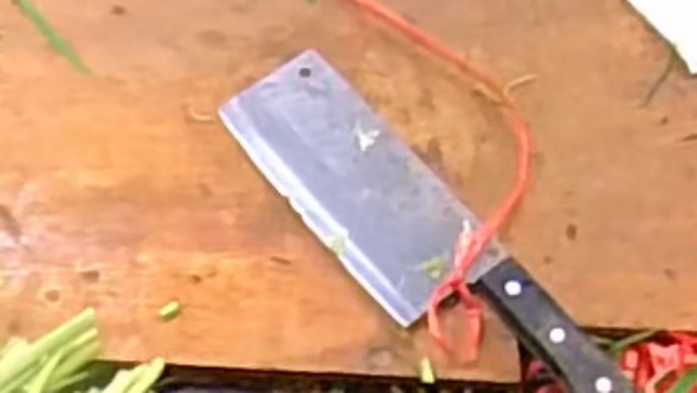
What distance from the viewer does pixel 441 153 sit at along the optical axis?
639 mm

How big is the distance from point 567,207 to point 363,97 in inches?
5.22

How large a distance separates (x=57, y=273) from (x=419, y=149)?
0.685ft

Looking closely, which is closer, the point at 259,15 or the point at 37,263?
the point at 37,263

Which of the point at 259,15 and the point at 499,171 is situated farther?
the point at 259,15

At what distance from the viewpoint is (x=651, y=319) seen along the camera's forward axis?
0.584 metres

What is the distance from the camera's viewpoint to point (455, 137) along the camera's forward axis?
2.110ft

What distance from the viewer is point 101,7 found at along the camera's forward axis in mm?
698

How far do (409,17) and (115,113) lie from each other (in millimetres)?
185

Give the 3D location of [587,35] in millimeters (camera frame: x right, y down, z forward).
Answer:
(141, -95, 672)

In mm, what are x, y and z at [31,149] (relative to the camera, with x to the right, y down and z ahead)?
(-181, -27, 647)

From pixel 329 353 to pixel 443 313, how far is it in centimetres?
6.2

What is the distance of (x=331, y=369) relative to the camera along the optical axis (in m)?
0.582

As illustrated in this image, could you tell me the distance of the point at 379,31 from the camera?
2.234 ft

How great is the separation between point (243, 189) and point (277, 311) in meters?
0.074

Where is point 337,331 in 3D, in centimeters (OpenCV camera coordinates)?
(-0.6, 6.8, 58.6)

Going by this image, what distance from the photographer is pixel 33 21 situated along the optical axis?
2.263ft

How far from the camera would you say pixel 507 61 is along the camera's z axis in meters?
0.671

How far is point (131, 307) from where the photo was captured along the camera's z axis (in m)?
0.596

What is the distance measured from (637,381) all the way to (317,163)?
202 mm
